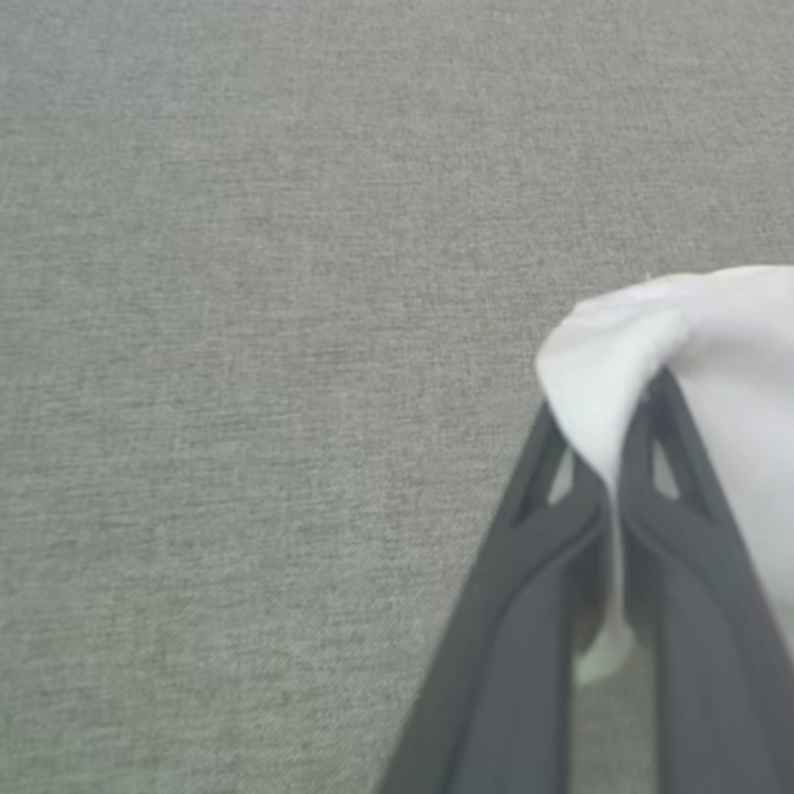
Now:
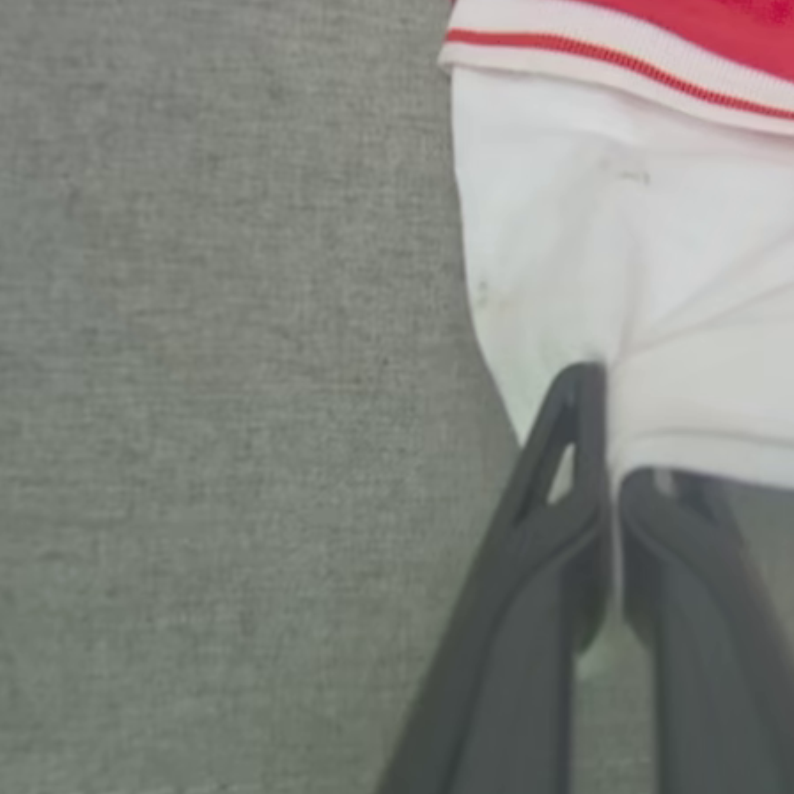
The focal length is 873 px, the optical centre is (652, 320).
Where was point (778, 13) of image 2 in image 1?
hidden
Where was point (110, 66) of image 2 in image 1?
out of view
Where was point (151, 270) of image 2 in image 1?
out of view
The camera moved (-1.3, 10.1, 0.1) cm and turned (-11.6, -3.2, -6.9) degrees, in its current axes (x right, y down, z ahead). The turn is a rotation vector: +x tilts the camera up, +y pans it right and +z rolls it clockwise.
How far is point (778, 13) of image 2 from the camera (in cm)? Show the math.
Same point in image 1: hidden, so can't triangulate
Depth ≈ 19.2 cm
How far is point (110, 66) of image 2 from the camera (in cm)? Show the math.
Same point in image 1: out of view, so can't triangulate
Depth ≈ 16.3 cm
